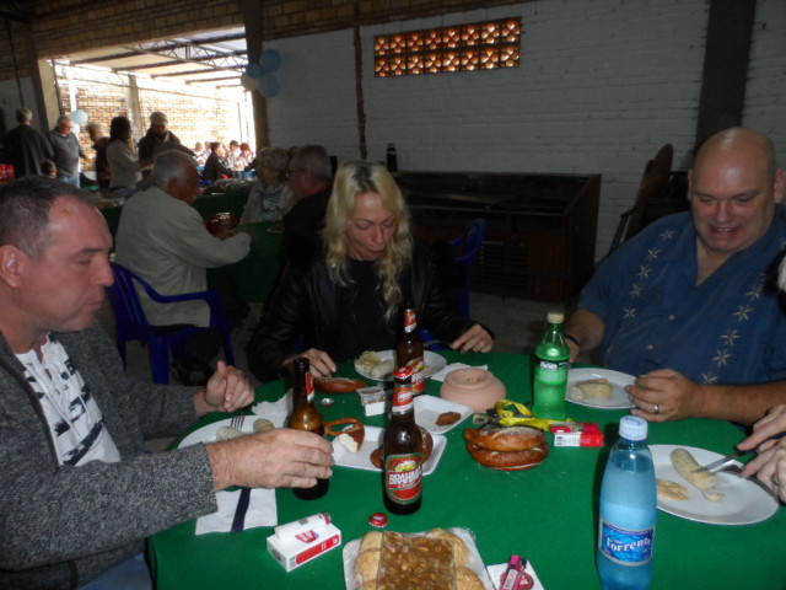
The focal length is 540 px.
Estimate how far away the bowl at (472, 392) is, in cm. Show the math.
Endpoints: (440, 390), (506, 390)
True size ≈ 15.0 cm
Size in pixels = 506 - 440 = 66 px
Distance = focal length * true size / size in pixels = 540 * 15.0 / 66 = 122.7 cm
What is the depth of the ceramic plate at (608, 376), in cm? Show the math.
Endpoints: (566, 397), (633, 404)
True size ≈ 15.8 cm
Size in pixels = sqrt((633 - 566)^2 + (404 - 397)^2) = 67 px
Distance = focal length * true size / size in pixels = 540 * 15.8 / 67 = 127.3 cm
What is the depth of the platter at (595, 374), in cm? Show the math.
Endpoints: (566, 397), (632, 403)
True size ≈ 15.7 cm
Size in pixels = sqrt((632 - 566)^2 + (403 - 397)^2) = 66 px
Distance = focal length * true size / size in pixels = 540 * 15.7 / 66 = 128.5 cm
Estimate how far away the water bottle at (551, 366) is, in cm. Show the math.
Endpoints: (555, 311), (547, 419)
True size ≈ 22.9 cm
Size in pixels = sqrt((555 - 547)^2 + (419 - 311)^2) = 108 px
Distance = focal length * true size / size in pixels = 540 * 22.9 / 108 = 114.5 cm
